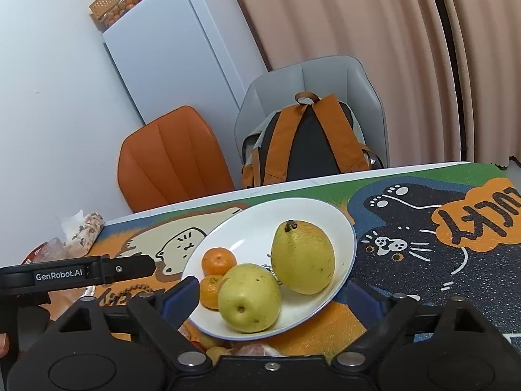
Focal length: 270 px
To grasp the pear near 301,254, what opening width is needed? It measures about 5.7 cm.
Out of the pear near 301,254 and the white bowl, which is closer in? the pear
